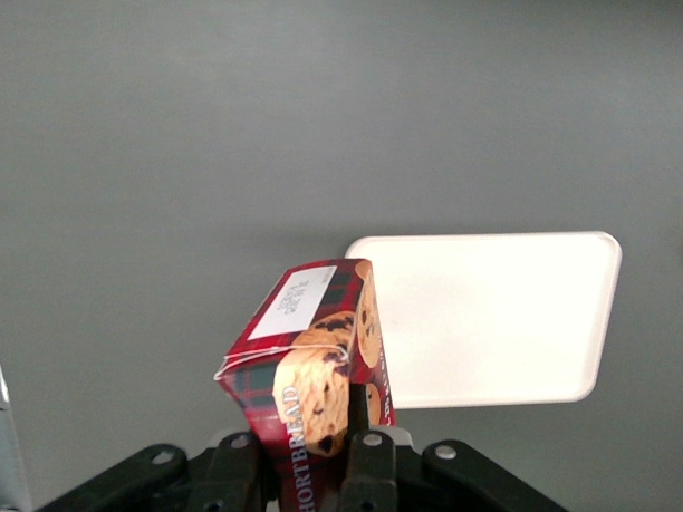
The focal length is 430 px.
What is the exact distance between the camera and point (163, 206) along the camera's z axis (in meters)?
0.552

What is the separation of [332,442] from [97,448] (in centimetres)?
68.7

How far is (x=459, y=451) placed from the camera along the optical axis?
0.106 m

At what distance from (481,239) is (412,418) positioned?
295 millimetres

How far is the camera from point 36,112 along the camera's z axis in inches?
20.16

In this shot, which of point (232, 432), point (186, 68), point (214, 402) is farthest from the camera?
point (214, 402)

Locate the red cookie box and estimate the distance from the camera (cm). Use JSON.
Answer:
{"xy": [308, 357], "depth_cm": 11.4}

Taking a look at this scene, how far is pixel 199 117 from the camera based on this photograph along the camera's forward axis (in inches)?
20.63

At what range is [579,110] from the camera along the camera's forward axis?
542 millimetres

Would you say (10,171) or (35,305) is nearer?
(10,171)

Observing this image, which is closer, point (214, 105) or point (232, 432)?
point (232, 432)

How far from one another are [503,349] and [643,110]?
36.3cm

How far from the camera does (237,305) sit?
1.946ft

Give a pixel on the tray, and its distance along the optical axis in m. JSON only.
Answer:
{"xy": [488, 318], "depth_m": 0.615}

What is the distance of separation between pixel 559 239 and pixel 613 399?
290 mm

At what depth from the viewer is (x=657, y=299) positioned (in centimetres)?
62.1

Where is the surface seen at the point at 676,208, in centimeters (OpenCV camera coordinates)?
(45.7, -6.5, 58.4)

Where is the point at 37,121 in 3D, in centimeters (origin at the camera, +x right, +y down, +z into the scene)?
(-36.0, -16.0, 51.5)

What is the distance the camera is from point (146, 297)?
1.918 feet
